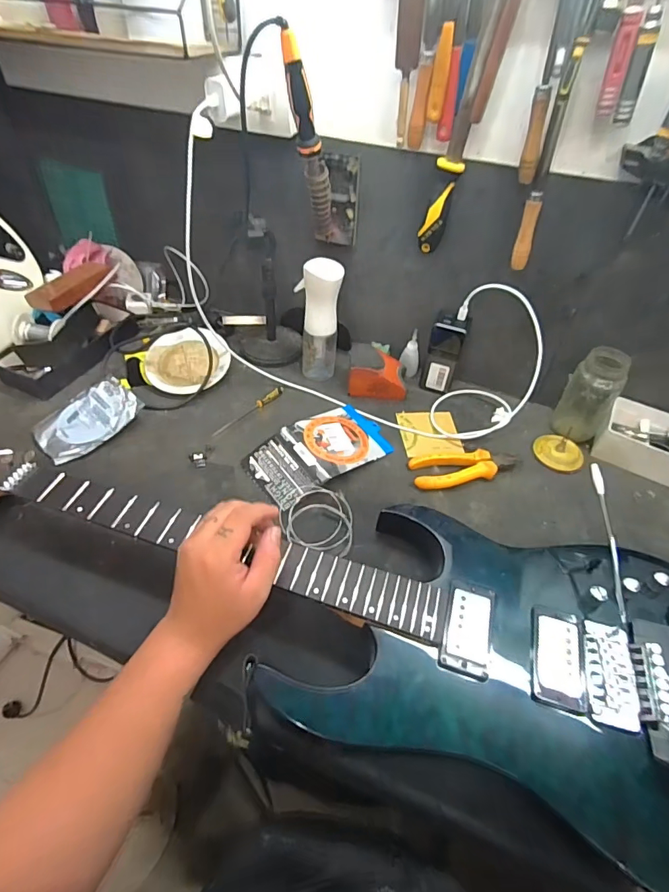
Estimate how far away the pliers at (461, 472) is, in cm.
64.0
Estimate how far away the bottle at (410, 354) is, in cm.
76.0
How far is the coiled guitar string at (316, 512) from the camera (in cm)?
57.2
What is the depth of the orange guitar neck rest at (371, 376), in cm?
74.5
